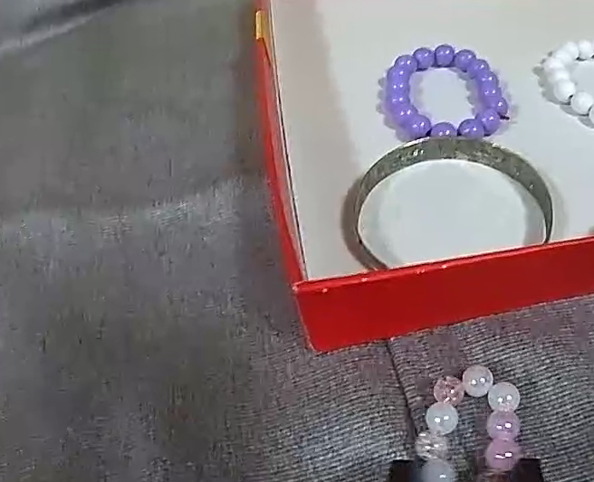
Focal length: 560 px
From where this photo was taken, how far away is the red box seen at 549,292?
14.2 centimetres
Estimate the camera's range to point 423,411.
13.1 centimetres
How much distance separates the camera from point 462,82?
21.7 centimetres
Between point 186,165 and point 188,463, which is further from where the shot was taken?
point 186,165
